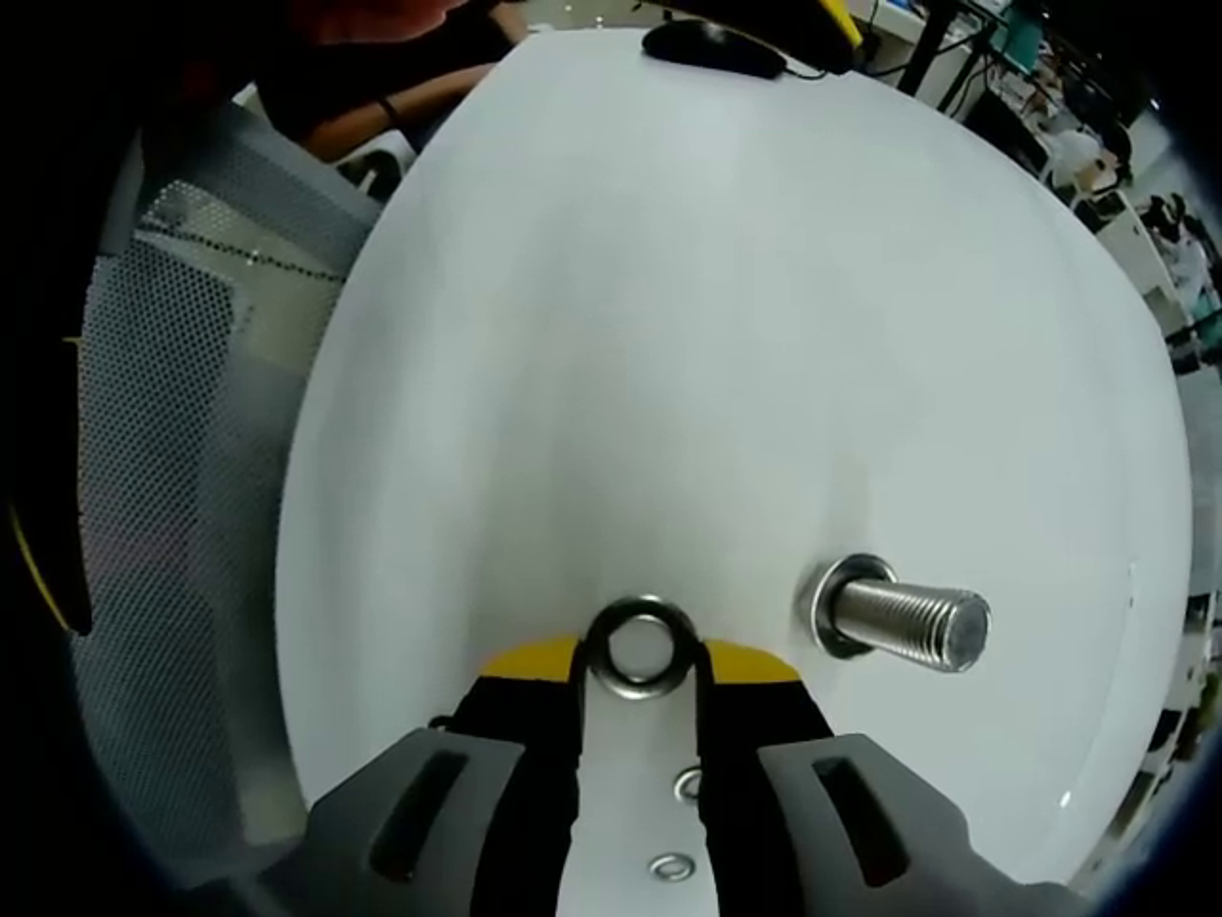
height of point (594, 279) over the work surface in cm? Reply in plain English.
It's 0.0 centimeters up.
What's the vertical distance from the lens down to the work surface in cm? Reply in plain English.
It's 13.1 centimeters up.
